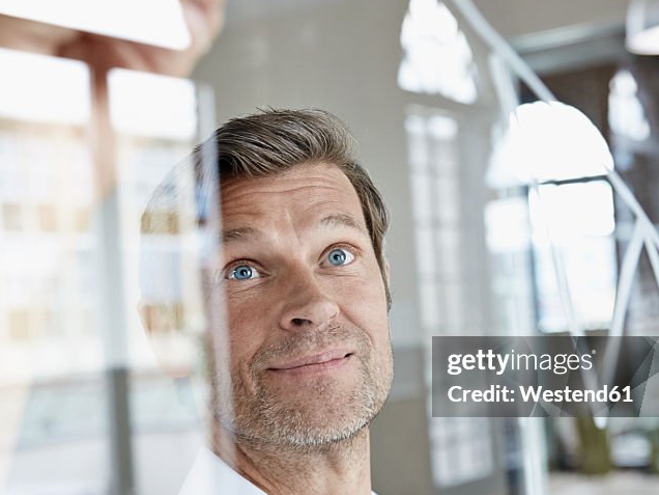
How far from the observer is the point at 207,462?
71 centimetres

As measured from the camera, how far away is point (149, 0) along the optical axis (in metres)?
0.75

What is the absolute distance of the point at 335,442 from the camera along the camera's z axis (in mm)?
692

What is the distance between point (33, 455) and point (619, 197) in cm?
51

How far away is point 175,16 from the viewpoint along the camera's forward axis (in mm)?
762

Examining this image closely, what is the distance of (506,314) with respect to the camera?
0.74 m

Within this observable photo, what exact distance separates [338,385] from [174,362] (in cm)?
13

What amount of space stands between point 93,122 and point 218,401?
253 millimetres

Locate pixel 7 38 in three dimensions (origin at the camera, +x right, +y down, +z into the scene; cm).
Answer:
(-26, -17, 78)

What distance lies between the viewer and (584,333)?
747mm

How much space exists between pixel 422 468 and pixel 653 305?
224 millimetres

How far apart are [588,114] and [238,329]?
0.33 m

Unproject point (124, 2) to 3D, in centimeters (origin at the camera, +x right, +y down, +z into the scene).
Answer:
(-16, -19, 75)

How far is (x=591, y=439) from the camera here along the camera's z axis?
0.74m

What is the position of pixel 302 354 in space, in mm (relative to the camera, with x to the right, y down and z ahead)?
(-19, 76, 672)

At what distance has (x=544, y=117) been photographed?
755mm

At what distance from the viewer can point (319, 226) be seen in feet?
2.21

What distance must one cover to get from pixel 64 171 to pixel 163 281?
0.14m
